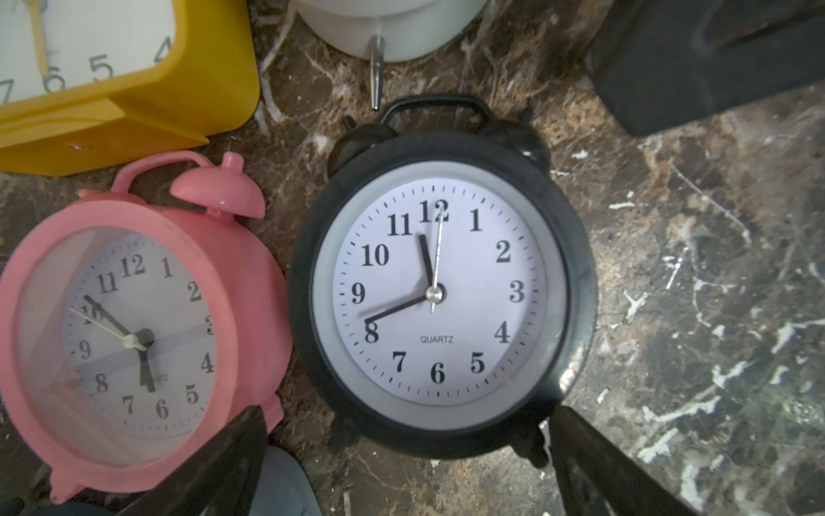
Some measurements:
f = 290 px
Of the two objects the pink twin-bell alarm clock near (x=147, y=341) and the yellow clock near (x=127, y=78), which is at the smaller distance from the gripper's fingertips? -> pink twin-bell alarm clock
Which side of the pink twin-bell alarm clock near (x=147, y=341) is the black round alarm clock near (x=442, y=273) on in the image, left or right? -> right
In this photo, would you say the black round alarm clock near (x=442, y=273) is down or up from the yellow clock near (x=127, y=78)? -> down
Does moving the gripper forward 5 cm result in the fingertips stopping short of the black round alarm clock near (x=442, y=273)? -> no
